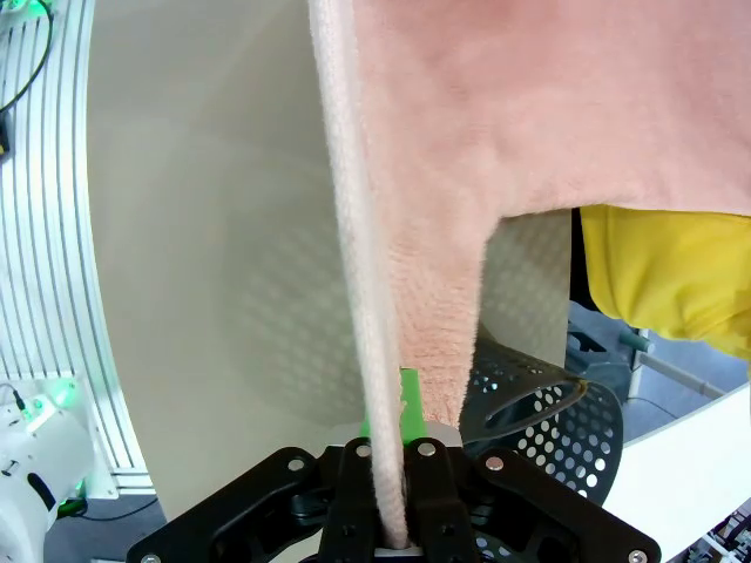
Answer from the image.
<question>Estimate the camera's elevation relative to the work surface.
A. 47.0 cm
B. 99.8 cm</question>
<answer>A</answer>
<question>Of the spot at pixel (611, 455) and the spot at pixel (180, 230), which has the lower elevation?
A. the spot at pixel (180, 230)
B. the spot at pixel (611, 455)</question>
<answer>A</answer>
